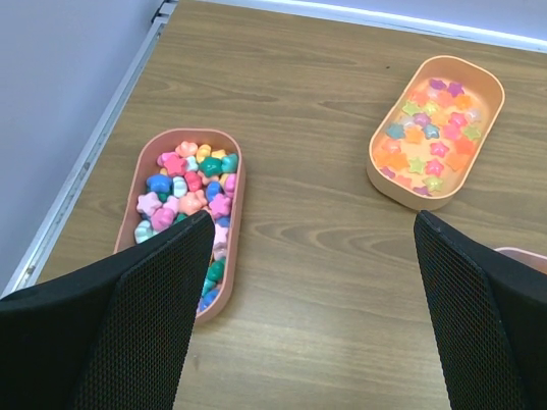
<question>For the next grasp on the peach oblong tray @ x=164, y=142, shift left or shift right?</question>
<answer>Left</answer>
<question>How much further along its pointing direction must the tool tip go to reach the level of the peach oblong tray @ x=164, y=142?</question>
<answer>206 mm</answer>
